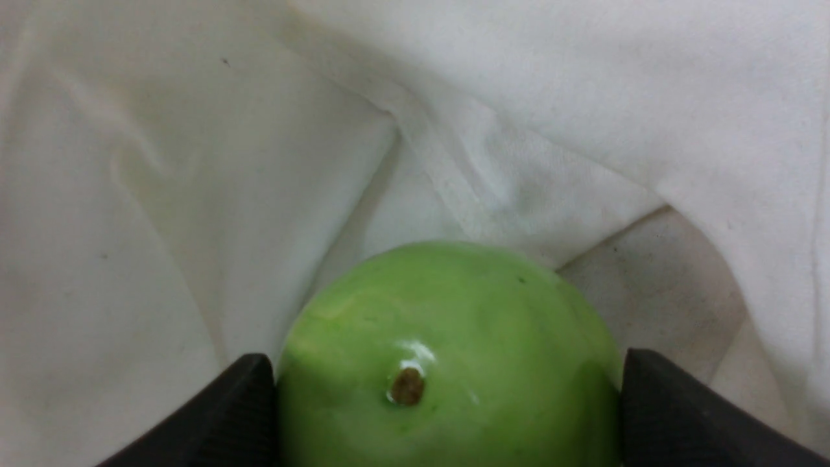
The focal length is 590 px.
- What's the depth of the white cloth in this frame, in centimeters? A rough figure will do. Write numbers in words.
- fourteen centimetres
